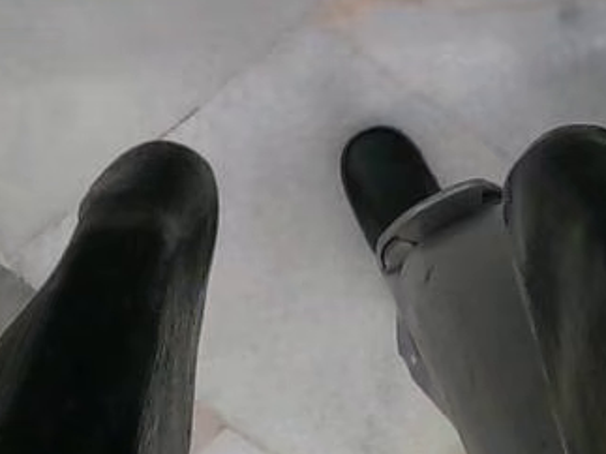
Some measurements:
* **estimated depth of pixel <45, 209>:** 65 cm
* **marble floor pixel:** <77, 32>
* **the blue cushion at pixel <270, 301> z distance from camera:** no blue cushion visible
